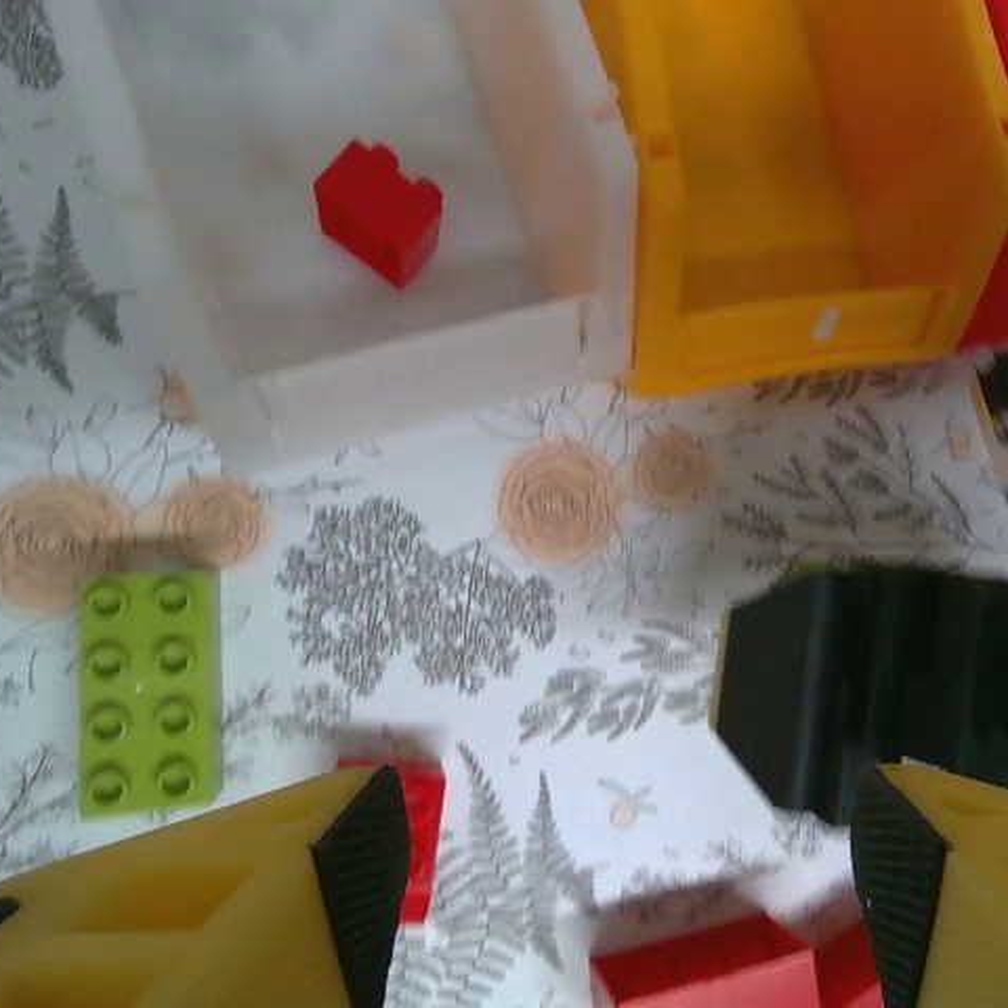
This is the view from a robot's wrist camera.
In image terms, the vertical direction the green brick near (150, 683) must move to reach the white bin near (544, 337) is up.
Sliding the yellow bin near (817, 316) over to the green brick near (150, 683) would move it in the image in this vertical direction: down.
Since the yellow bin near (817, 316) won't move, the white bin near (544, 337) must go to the right in the image to meet it.
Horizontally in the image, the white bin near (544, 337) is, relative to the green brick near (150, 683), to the right.
